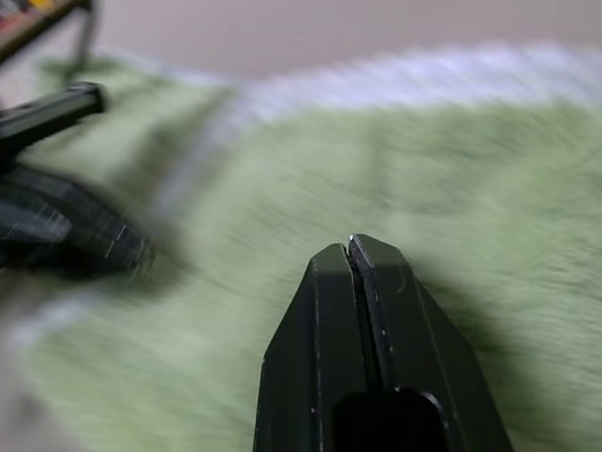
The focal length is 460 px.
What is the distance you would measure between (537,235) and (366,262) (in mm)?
41

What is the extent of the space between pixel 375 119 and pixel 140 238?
0.079 metres

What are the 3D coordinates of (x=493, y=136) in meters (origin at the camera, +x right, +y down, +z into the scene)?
(0.048, -0.022, 0.112)

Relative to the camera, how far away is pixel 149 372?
0.411 feet

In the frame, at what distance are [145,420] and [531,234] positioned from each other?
102 millimetres

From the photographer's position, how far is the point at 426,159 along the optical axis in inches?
4.67

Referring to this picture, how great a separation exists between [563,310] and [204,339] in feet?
0.283

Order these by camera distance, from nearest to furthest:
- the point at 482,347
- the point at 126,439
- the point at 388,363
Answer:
the point at 388,363, the point at 482,347, the point at 126,439

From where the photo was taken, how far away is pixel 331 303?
70 mm

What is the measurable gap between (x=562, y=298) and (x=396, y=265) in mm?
36

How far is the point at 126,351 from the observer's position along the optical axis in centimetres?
13.5

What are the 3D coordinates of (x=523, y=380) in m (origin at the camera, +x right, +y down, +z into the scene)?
(0.038, 0.026, 0.076)

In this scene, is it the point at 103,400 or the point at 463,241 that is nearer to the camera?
the point at 463,241

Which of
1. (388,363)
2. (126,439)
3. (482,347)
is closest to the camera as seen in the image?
(388,363)

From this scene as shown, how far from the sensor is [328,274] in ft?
0.253

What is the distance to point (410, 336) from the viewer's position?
0.063 metres

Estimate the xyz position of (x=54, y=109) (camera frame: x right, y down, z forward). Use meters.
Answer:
(-0.095, -0.045, 0.176)

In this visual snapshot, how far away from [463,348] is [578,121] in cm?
7.0

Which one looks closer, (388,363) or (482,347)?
(388,363)

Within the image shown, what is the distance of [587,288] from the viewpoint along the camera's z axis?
0.279 ft

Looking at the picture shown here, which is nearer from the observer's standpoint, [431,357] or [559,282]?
[431,357]

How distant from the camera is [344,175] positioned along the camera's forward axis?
132mm

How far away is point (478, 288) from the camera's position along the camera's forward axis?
8.5 cm
